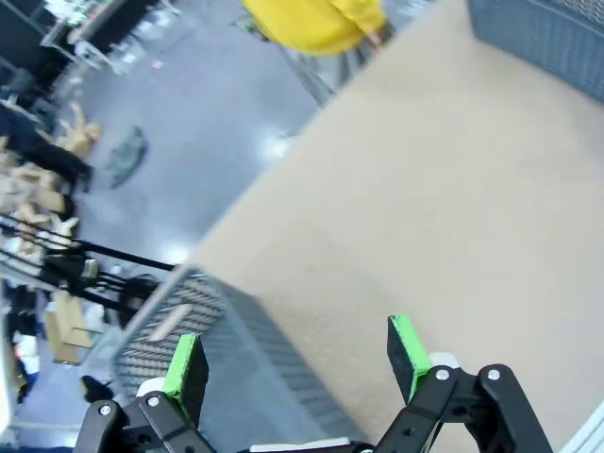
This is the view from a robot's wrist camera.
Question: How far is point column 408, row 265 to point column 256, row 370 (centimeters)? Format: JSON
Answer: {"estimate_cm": 25.1}

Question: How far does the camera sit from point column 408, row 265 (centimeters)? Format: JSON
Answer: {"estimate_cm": 41.6}

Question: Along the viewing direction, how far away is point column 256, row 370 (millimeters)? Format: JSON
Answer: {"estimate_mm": 446}

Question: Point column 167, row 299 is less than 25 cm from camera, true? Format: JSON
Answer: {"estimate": false}

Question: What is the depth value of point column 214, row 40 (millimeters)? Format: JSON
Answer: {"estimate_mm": 2506}

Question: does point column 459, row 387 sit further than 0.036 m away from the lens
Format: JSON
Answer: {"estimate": true}

